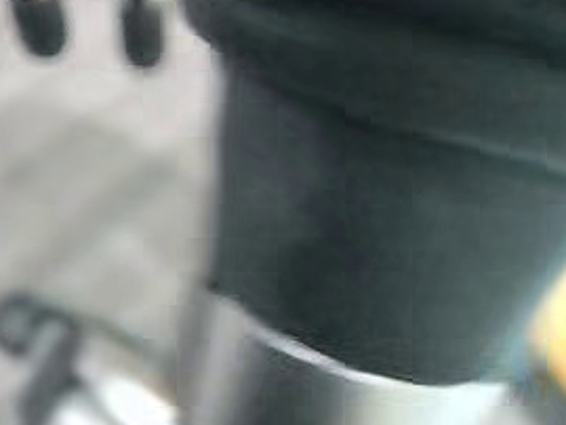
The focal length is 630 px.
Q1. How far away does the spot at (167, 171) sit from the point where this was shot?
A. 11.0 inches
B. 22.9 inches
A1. B

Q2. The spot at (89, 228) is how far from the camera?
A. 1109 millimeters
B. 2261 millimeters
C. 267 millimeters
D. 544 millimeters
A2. D

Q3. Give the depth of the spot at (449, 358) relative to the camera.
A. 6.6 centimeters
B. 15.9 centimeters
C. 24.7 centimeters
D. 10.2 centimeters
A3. D

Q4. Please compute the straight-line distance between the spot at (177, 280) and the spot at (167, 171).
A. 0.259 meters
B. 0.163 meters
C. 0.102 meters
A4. C

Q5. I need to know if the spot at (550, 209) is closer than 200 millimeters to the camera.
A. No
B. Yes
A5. B

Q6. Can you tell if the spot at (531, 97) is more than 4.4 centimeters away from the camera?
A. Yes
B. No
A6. A

